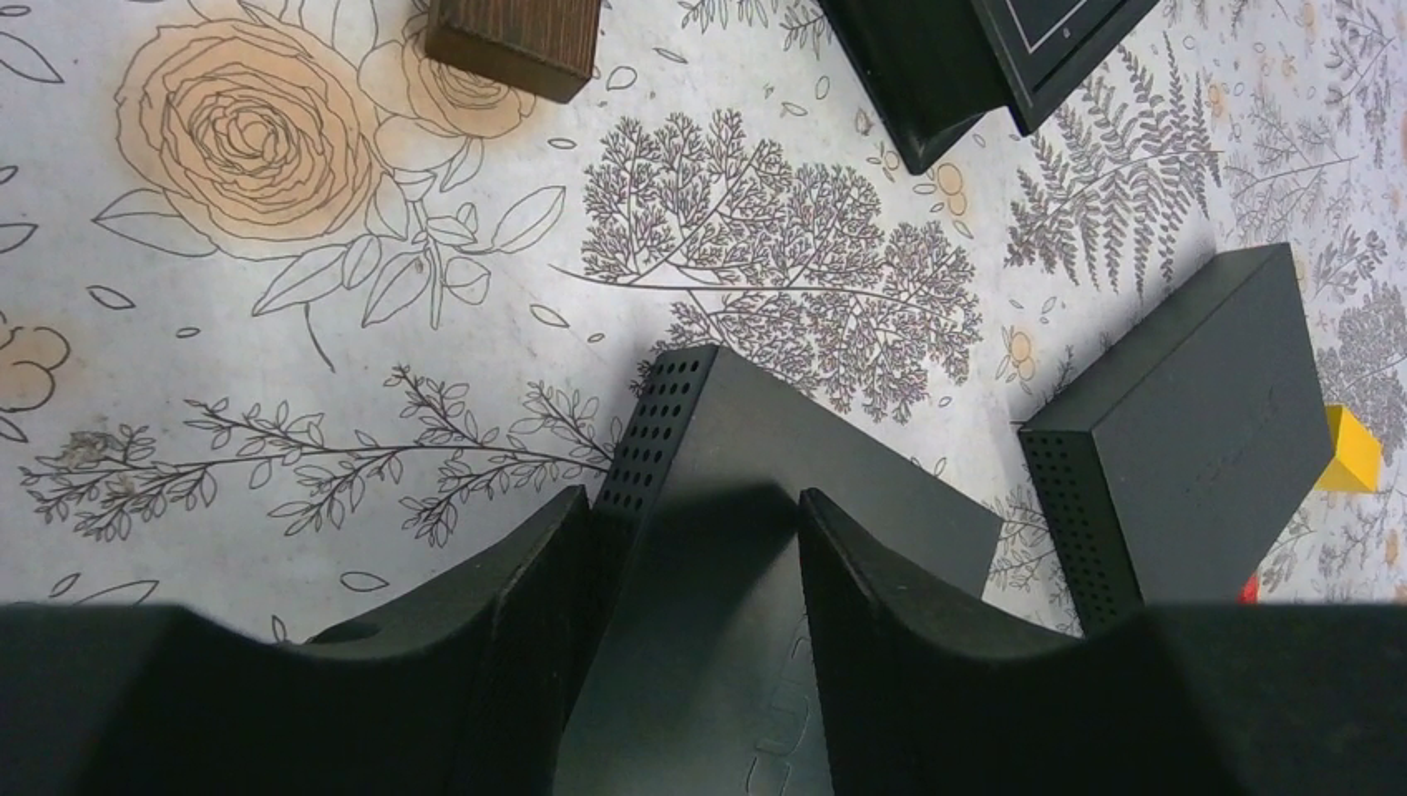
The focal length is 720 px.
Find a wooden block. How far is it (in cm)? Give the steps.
Location: (520, 42)
Endpoints: (427, 51), (594, 51)
Span in pixels = 594 - 427 = 167 px
Actual span ~ 3.2 cm
Depth = focal length * actual span / span in pixels = 720 * 3.2 / 167 = 13.8 cm
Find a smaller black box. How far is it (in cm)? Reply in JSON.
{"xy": [1180, 448], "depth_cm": 23.6}
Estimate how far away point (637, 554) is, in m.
0.134
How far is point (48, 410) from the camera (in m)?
0.108
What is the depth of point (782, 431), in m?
0.152
